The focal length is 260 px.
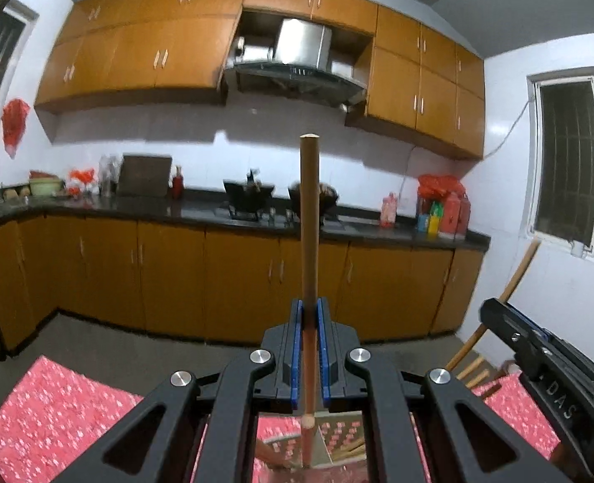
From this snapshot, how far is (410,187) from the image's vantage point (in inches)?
77.89

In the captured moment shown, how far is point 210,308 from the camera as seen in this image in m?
1.331

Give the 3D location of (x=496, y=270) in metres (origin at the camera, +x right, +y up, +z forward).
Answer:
(1.466, -0.220, 1.477)

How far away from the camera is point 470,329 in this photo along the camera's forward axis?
5.391 ft

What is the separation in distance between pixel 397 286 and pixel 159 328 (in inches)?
58.01

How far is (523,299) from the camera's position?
1178mm

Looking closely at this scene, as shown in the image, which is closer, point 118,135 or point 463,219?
point 118,135

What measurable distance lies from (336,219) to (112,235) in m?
1.393

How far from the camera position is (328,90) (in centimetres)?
142.4

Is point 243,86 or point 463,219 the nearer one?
point 243,86

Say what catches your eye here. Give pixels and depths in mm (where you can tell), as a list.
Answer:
- upright wooden chopstick (309, 219)
- table run brown kitchen cabinets (164, 286): 1251 mm

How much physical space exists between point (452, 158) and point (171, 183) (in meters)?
2.323

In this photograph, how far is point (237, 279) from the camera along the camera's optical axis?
1313mm

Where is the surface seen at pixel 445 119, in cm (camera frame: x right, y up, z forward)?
(107.1, 89.3, 150.5)

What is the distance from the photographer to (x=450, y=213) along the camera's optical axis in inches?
66.16

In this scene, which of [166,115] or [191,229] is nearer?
[191,229]

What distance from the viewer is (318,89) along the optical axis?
4.660 ft

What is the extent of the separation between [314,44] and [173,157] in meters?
1.226
